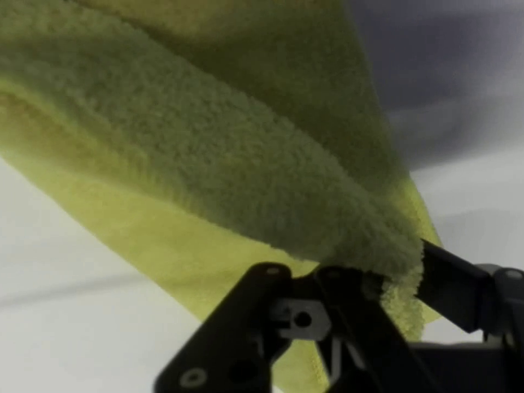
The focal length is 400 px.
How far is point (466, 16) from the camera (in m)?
0.15
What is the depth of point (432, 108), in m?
0.17
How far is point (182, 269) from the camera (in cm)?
18.8
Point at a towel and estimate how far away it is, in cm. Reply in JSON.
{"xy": [273, 173], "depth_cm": 13.2}
